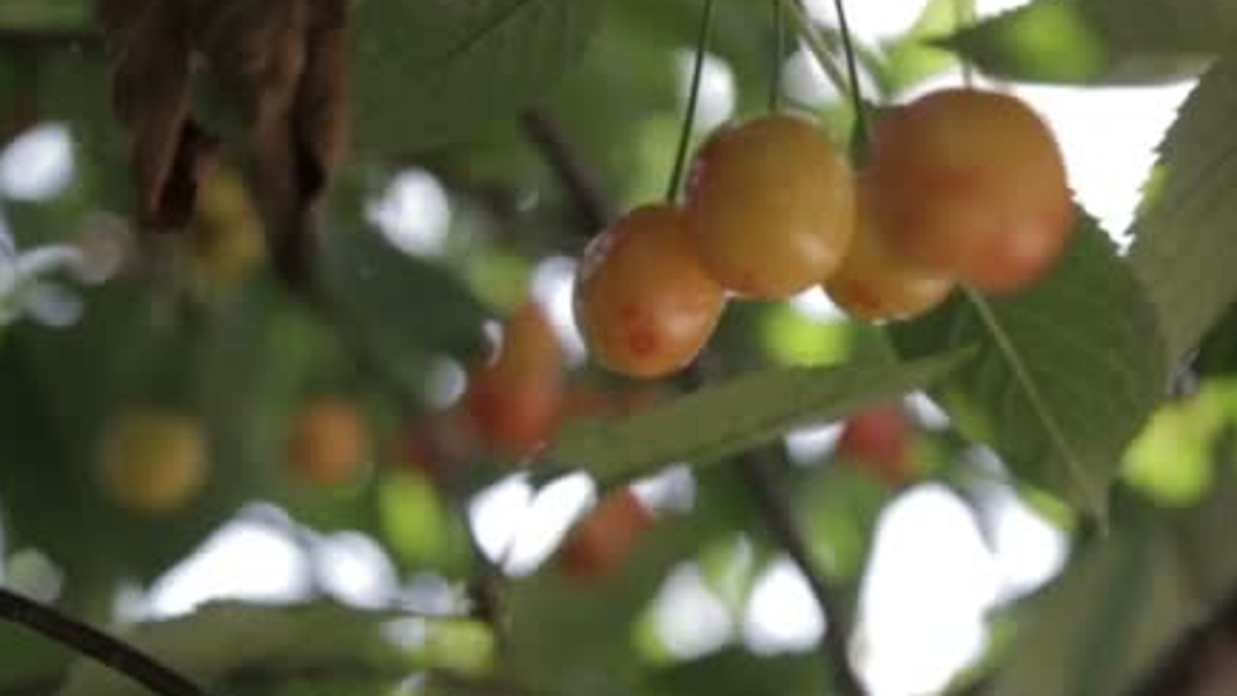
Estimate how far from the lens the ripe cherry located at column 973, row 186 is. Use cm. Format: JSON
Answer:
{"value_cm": 35.9}
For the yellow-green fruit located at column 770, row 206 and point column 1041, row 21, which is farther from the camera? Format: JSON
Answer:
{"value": "point column 1041, row 21"}
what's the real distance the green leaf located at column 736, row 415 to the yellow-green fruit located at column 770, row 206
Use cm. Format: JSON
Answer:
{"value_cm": 2.5}
